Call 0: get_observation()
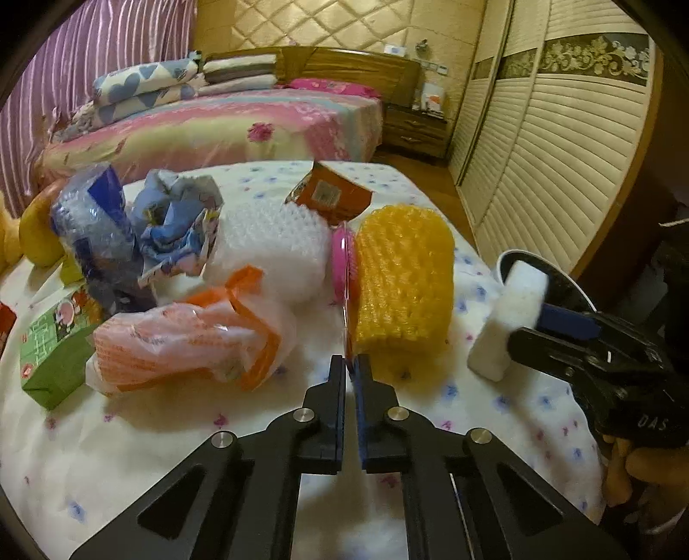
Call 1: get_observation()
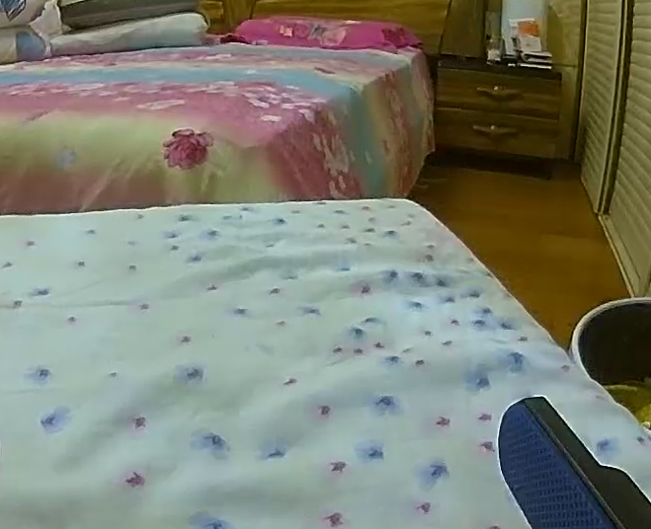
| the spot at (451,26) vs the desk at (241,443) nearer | The desk at (241,443). |
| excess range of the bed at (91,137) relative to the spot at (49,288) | 432 mm. |
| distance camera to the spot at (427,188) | 2172 mm. |
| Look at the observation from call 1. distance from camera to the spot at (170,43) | 1966 mm. |
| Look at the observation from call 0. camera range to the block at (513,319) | 121 mm. |
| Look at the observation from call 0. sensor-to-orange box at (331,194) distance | 174 mm. |
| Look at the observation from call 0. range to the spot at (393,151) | 2025 mm. |
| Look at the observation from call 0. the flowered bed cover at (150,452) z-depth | 83 mm. |
